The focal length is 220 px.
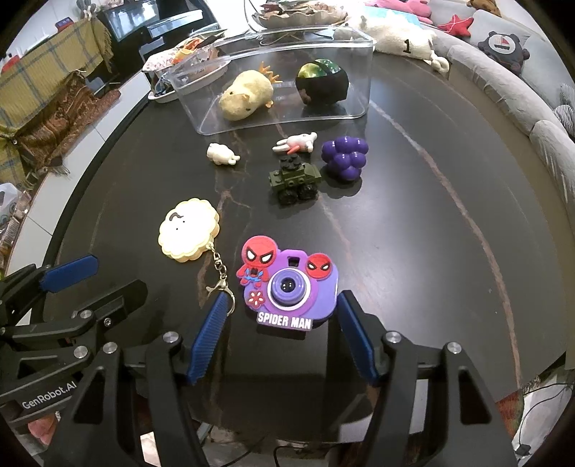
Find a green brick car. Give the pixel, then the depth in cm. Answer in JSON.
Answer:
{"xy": [295, 181], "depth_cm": 16.3}

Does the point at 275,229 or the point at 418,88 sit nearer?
the point at 275,229

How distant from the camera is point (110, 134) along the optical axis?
983mm

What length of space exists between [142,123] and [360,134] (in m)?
0.409

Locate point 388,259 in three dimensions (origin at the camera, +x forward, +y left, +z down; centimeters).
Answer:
(14.1, -7.5, 1.8)

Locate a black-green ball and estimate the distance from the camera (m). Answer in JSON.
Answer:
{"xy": [322, 84], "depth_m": 0.190}

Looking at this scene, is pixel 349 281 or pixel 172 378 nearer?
pixel 172 378

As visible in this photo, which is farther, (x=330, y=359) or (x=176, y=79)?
(x=176, y=79)

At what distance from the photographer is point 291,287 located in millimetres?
120

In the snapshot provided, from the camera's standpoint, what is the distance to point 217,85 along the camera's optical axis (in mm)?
189

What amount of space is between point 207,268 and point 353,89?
22.8cm

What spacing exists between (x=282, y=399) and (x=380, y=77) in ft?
1.476

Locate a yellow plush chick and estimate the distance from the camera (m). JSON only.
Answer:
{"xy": [246, 94], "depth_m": 0.203}

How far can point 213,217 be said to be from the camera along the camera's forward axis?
0.562 ft

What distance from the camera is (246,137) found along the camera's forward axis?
0.770ft

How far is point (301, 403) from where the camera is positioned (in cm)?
10.6

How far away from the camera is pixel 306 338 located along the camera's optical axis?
0.126 m

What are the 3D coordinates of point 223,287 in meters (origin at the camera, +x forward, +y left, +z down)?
(0.150, 0.041, 0.038)

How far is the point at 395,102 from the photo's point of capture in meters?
0.237

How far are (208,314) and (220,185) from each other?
0.459 feet

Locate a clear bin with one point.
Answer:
[359,47]
